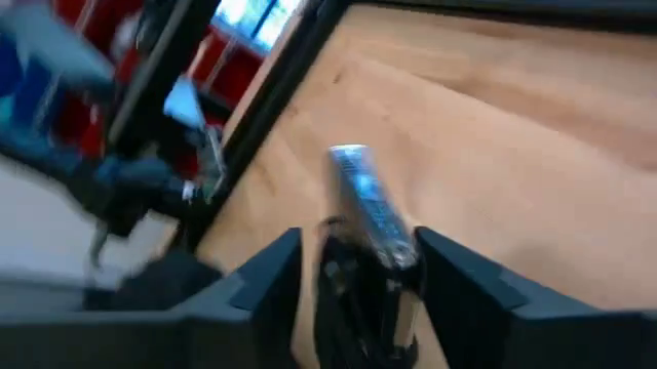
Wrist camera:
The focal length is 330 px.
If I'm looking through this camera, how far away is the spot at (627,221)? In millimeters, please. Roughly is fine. 136 mm.
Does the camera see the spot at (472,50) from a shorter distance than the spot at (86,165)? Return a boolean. True
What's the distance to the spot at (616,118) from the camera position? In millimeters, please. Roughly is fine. 151 mm.
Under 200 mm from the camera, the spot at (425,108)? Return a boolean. False
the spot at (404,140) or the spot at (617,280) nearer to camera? The spot at (617,280).
